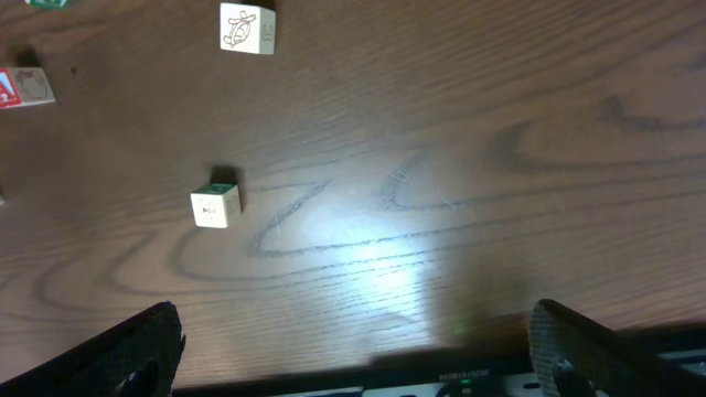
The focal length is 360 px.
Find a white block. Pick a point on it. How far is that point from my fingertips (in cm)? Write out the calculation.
Where the fingertips would meet: at (348, 328), depth ≈ 9.5 cm
White block: at (25, 88), depth ≈ 30.8 cm
Forward = object depth - fingertip depth = 30.8 - 9.5 = 21.3 cm
Right of the fingertips ≈ -28.0 cm
Down from the fingertips ≈ -12.8 cm
Distance = √(forward² + right² + down²) = √(21.3² + (-28.0)² + (-12.8)²) = 37.4 cm
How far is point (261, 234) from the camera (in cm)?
33.7
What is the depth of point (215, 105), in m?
0.30
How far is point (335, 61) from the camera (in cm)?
27.0
